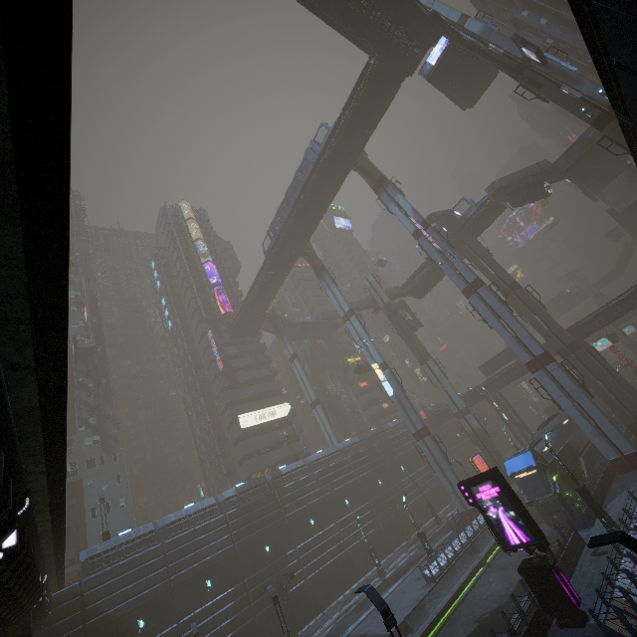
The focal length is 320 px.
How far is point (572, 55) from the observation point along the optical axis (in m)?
41.3

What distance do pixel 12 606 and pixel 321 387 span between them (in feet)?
192

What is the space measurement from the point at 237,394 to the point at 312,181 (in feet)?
120

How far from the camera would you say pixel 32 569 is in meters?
10.4

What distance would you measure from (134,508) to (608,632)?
71664mm

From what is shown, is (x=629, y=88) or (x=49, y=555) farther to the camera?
(x=49, y=555)

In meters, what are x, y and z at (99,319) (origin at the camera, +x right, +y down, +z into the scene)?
(-37.70, 0.26, 54.72)

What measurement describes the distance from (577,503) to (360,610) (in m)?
19.1

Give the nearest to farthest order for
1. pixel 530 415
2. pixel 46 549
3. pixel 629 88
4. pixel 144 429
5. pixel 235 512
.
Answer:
pixel 629 88 → pixel 46 549 → pixel 235 512 → pixel 144 429 → pixel 530 415

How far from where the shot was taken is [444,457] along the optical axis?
35.6 meters

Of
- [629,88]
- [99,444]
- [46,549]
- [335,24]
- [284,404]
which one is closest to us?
[629,88]

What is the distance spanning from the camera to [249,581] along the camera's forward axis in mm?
30297

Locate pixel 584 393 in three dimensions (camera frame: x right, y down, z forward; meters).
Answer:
(21.70, 6.12, 25.95)

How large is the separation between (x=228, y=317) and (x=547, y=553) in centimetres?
6103

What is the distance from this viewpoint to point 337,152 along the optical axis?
39438 mm

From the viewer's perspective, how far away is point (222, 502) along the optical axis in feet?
111

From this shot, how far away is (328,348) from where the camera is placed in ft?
250

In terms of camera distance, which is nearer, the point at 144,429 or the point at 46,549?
the point at 46,549

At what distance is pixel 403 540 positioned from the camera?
134 feet

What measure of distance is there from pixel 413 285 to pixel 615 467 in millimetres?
32628

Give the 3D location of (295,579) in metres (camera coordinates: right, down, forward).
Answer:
(-2.37, 26.43, 32.22)

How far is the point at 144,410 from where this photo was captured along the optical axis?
71.4 meters
